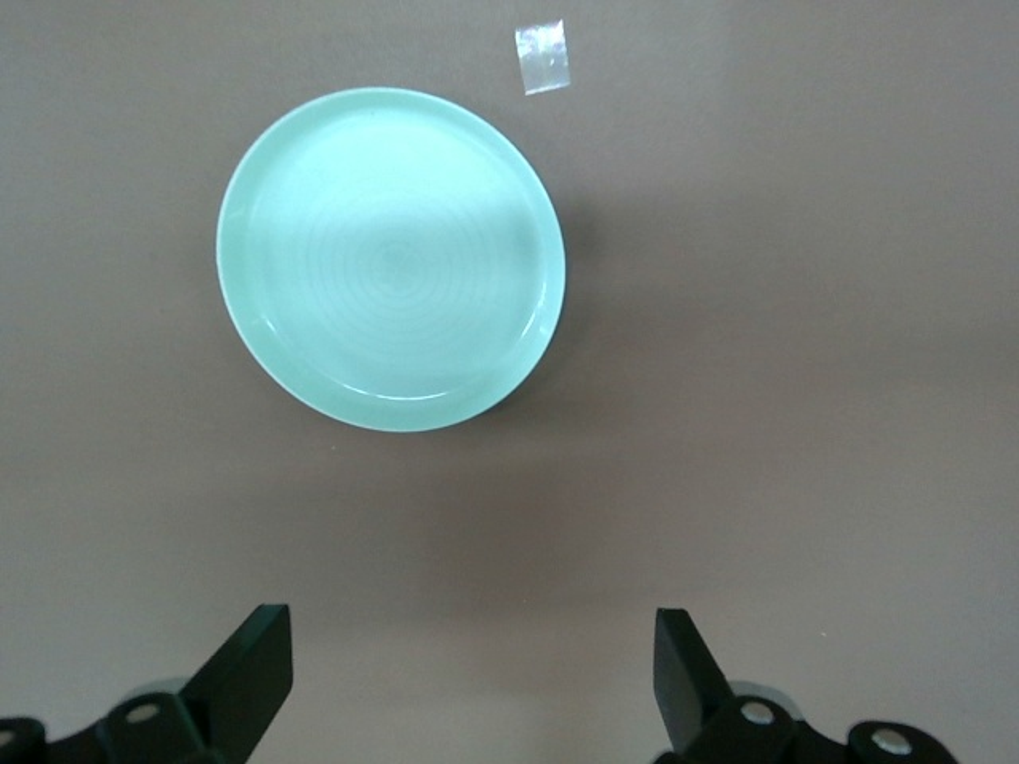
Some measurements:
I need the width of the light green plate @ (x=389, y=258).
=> about 184 mm
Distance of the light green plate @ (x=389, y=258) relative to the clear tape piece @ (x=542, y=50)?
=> about 133 mm
